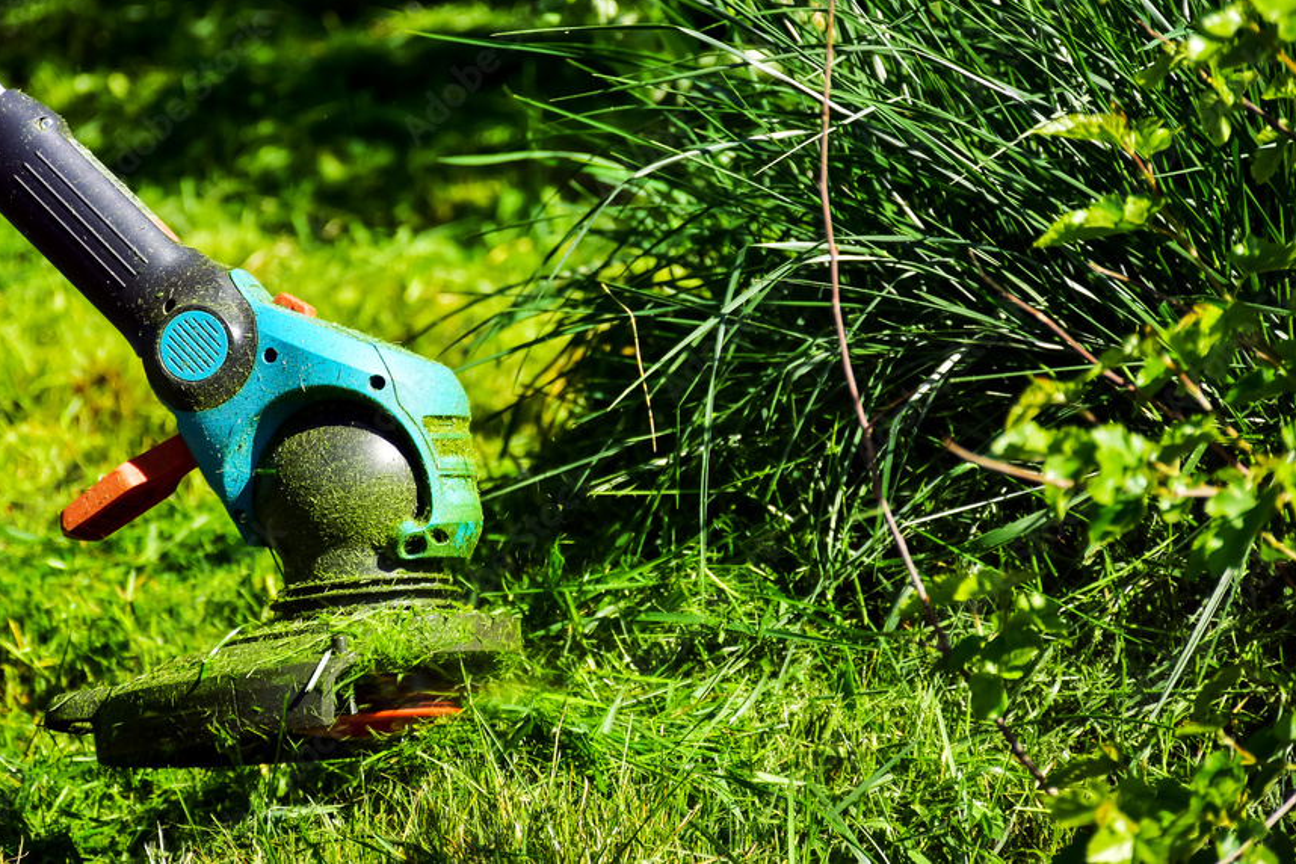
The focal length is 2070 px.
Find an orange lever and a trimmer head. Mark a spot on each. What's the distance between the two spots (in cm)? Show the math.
Orange lever: pixel (127, 491), depth ≈ 112.4 cm
Trimmer head: pixel (317, 629), depth ≈ 108.2 cm
Gap across the image ≈ 12.9 cm
Depth gap = 112.4 - 108.2 = 4.2 cm
Total distance = √(gap across the image² + depth gap²) = √(12.9² + 4.2²) = 13.6 cm
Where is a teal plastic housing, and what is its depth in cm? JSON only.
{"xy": [357, 384], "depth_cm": 109.6}
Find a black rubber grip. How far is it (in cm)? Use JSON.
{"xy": [106, 242], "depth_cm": 112.1}
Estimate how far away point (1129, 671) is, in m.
1.149
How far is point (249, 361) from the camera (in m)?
1.110
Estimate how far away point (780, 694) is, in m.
1.148
